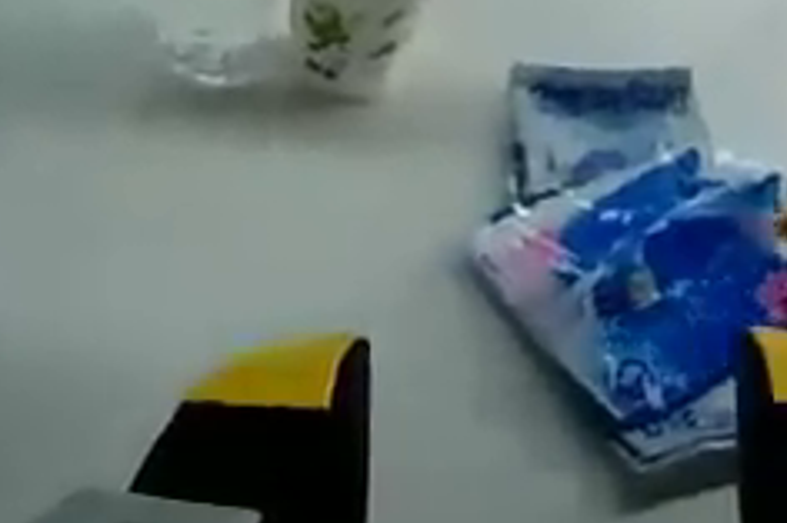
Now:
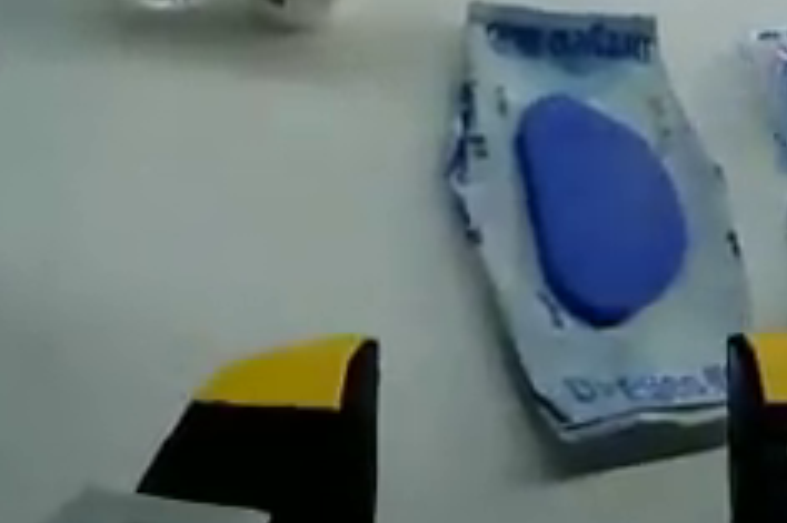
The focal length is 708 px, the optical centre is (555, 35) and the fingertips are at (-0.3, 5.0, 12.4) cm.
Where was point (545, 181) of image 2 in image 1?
[592, 232]
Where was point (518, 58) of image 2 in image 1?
[562, 117]
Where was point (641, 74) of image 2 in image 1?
[679, 125]
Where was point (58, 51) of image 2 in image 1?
[109, 129]
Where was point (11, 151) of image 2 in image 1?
[75, 230]
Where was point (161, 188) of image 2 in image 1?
[228, 260]
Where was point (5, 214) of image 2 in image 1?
[72, 292]
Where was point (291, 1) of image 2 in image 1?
[345, 74]
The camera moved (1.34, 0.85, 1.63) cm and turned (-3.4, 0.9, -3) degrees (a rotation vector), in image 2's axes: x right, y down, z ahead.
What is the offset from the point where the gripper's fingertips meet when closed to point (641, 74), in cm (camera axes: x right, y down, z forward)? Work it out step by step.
Match in image 1: (679, 125)
Lens distortion: small
With the camera's turn undone = (679, 125) rotated by (3.4, -0.9, 3) degrees = (663, 88)
Shift in x = 663 - 641 = 22 px
Pixels from centre = 663 - 555 = 108 px
Depth = (focal length * move right - pixels from centre * move ahead) / shift = (708 * 1.34 - 108 * 1.63) / 22 = (948.72 - 176.04) / 22 = 772.68 / 22 = 35.1 cm
Right of the camera = (x - centre x) * depth / focal length = (641 - 555) * 35.1 / 708 = 4.3 cm
Down from the camera = (y - centre y) * depth / focal length = (74 - 35) * 35.1 / 708 = 1.9 cm
Offset = (right, down, depth) - fingertips = (4.3, 1.9, 35.1) - (-0.3, 5.0, 12.4) = (4.6, -3.1, 22.7) cm
Between the fingers? no
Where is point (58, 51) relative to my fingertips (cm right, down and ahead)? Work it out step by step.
Match in image 1: (109, 129)
Lens distortion: too large to triangulate
Estimated depth ~ 24.1 cm
Right of the camera ~ -20.7 cm
Down from the camera ~ 0.7 cm
Offset = (right, down, depth) - fingertips = (-20.7, 0.7, 24.1) - (-0.3, 5.0, 12.4) = (-20.4, -4.3, 11.7) cm
Between the fingers? no
